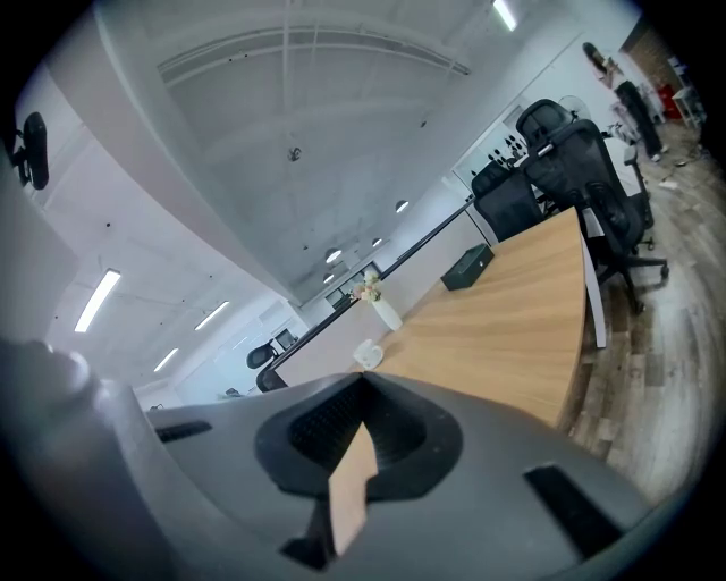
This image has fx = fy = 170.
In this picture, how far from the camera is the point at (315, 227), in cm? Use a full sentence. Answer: The point at (315, 227) has a depth from the camera of 470.1 cm.
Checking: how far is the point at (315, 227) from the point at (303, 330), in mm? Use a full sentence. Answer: From the point at (315, 227) to the point at (303, 330) it is 3071 mm.
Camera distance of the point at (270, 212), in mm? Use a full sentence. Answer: In this image, the depth of the point at (270, 212) is roughly 3216 mm.
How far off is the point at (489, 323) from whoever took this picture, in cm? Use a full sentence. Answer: The point at (489, 323) lies at roughly 37.6 cm from the camera.
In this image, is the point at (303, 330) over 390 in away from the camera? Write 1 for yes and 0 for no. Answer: 0
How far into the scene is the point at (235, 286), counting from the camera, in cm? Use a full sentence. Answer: From the viewpoint of this photo, the point at (235, 286) is 430.2 cm away.
